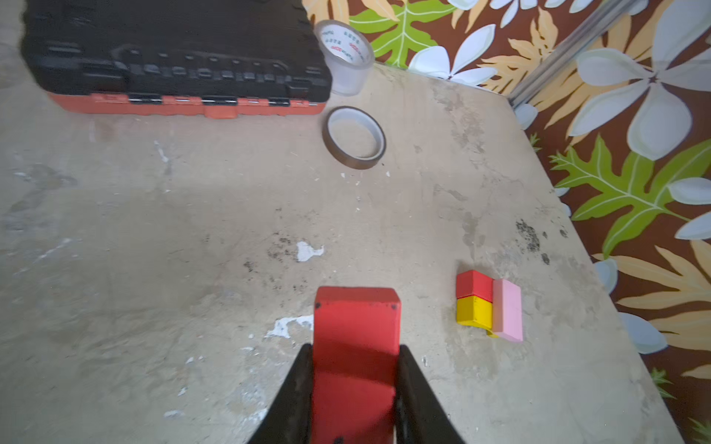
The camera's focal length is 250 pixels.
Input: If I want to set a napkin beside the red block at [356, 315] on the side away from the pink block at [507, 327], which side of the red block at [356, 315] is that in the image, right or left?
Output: left
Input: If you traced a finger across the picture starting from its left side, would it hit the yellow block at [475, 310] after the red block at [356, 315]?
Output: yes
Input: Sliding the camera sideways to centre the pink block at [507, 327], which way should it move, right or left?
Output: right
